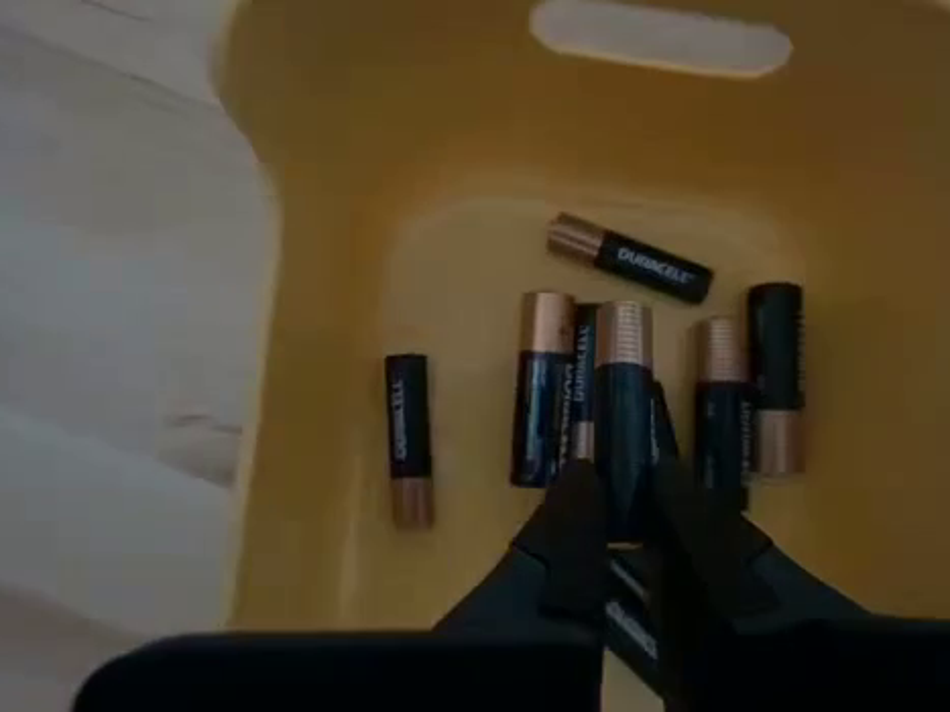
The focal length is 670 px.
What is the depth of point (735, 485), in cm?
16.6
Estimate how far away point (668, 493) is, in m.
0.09
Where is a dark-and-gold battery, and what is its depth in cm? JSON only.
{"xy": [548, 306], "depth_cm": 16.7}
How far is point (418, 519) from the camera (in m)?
0.17
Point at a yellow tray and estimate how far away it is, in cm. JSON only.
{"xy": [877, 173], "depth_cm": 14.4}
